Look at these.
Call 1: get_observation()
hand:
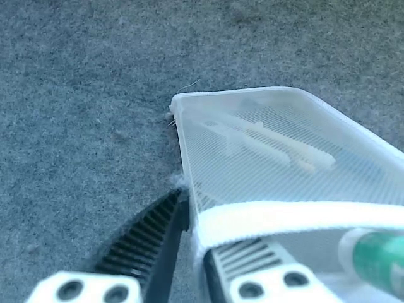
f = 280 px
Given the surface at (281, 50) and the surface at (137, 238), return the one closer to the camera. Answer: surface at (137, 238)
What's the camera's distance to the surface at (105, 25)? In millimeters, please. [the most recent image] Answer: 325
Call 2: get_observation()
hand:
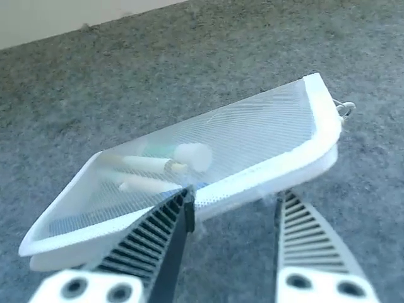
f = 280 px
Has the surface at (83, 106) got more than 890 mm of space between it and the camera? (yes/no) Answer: no
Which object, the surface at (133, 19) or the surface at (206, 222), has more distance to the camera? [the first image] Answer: surface at (133, 19)
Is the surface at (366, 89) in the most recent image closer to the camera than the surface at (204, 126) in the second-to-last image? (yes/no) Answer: no
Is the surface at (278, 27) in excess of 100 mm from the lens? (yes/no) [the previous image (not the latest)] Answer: yes
